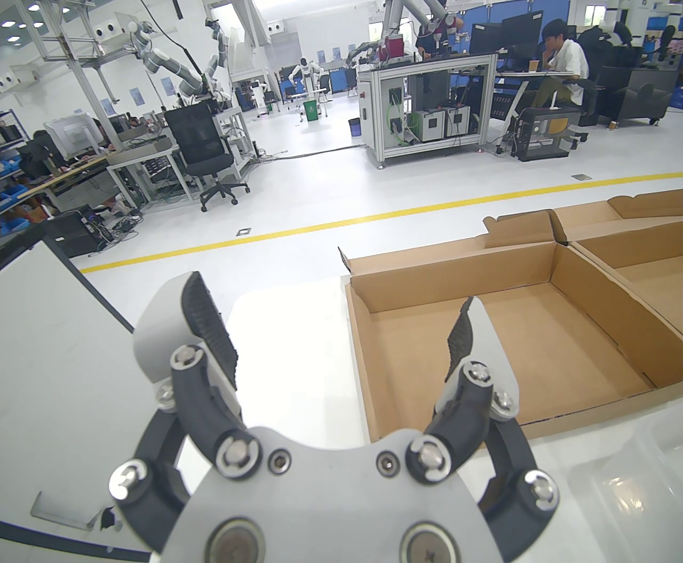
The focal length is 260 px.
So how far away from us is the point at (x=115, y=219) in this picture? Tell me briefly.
The point at (x=115, y=219) lies at roughly 312 centimetres from the camera.
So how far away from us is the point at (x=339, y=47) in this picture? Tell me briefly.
The point at (x=339, y=47) lies at roughly 512 centimetres from the camera.
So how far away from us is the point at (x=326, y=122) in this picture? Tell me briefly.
The point at (x=326, y=122) lies at roughly 529 centimetres from the camera.
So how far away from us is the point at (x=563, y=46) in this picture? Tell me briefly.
The point at (x=563, y=46) lies at roughly 208 centimetres from the camera.
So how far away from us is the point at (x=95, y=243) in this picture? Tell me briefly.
The point at (x=95, y=243) lies at roughly 248 centimetres from the camera.
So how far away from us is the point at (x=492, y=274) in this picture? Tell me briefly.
The point at (x=492, y=274) lies at roughly 38 centimetres from the camera.
